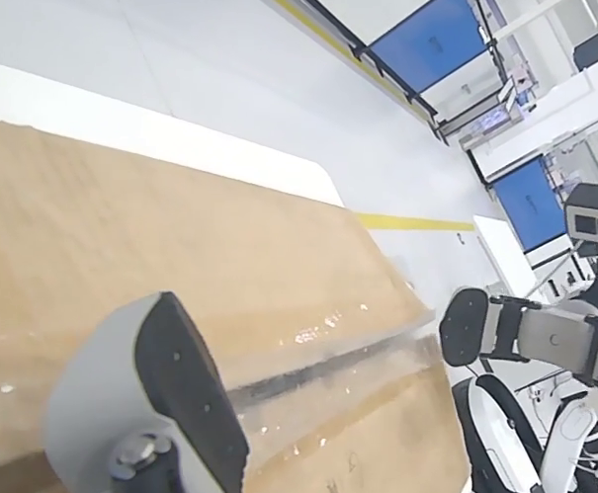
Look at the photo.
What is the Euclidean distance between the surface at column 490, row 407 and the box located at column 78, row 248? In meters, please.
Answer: About 1.978 meters apart.
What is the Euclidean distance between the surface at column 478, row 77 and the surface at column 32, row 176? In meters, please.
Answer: About 6.063 meters apart.
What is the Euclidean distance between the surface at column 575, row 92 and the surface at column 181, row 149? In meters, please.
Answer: About 7.548 meters apart.
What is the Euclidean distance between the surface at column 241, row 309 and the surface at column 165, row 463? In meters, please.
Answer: About 0.156 meters apart.
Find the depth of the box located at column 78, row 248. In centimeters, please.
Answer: Roughly 18.7 centimeters.
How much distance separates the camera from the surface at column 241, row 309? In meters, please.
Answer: Approximately 0.234 meters.
